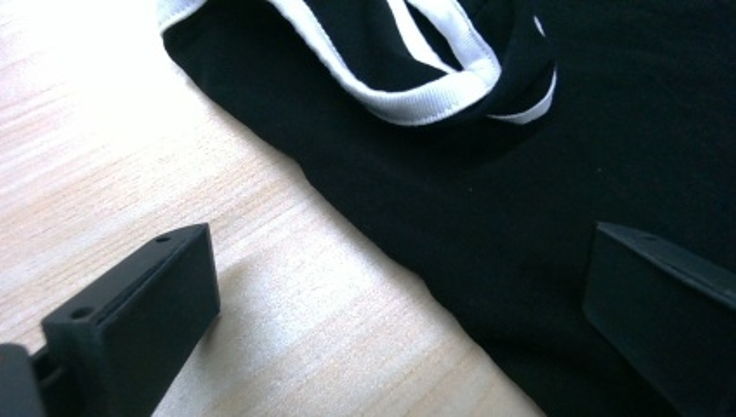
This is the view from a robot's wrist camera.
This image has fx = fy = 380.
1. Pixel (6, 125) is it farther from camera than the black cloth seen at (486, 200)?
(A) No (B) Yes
B
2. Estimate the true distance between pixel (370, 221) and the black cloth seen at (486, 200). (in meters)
0.031 meters
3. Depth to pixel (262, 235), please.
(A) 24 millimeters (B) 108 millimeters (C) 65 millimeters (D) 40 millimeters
B
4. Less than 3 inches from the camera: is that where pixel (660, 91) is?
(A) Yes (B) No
B
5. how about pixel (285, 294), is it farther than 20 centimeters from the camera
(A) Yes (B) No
B
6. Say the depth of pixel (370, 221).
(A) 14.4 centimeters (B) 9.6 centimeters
B
